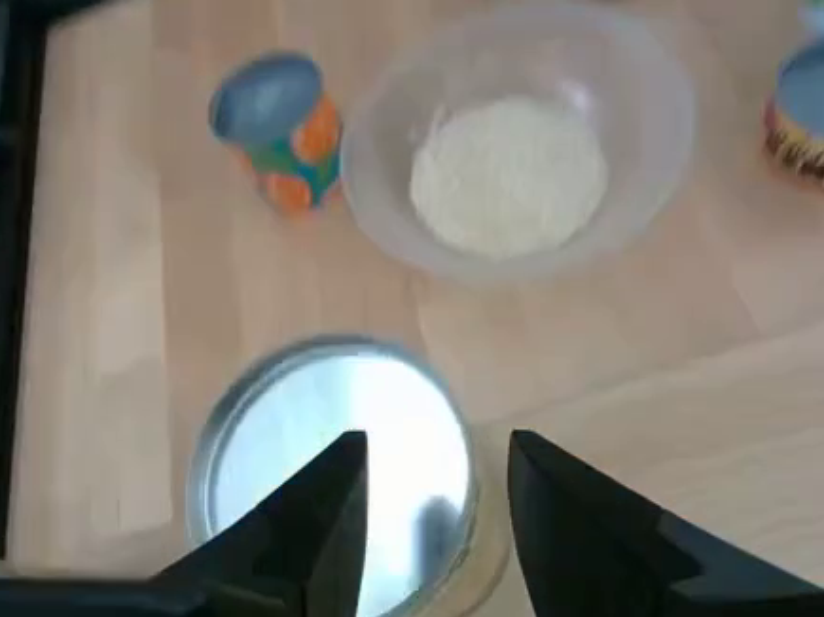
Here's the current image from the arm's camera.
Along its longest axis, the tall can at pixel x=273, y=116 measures 8 centimeters.
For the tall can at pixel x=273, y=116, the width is 6 centimeters.
